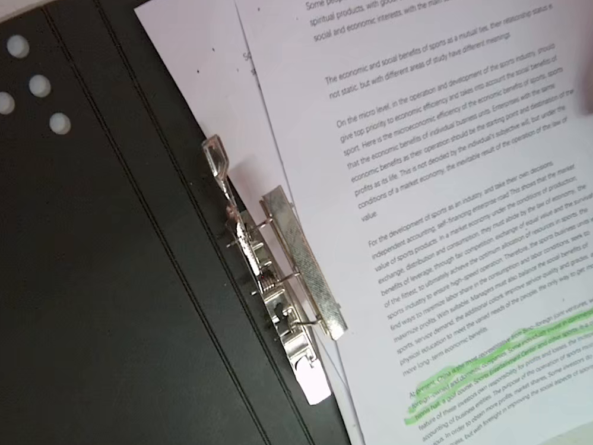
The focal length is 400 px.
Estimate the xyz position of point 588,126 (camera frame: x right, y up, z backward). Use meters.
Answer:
(0.169, 0.051, -0.264)

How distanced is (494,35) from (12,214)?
0.250m

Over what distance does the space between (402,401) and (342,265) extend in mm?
82

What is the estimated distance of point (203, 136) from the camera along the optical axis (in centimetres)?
17.9

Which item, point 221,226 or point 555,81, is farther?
point 555,81

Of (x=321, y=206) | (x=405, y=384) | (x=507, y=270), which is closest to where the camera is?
(x=321, y=206)

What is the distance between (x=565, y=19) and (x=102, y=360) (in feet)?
0.980

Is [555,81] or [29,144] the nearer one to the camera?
[29,144]

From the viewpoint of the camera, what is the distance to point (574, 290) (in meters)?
0.265

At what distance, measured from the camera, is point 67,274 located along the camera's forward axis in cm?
15.6

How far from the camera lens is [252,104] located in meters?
0.185

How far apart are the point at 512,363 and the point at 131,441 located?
0.221m

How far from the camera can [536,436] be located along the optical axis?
0.263 m

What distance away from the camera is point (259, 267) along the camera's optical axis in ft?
0.610

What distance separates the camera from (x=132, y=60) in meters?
0.166

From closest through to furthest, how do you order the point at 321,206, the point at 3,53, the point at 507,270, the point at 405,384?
the point at 3,53
the point at 321,206
the point at 405,384
the point at 507,270

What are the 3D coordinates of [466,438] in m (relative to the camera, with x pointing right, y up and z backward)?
(0.099, -0.120, -0.239)

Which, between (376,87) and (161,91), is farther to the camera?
(376,87)

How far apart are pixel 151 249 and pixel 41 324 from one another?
54mm

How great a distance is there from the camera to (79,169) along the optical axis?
15.8 cm

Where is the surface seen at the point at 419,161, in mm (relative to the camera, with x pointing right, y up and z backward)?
(62, 28, -221)

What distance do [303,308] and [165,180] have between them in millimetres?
86

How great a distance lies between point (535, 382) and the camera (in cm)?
25.9
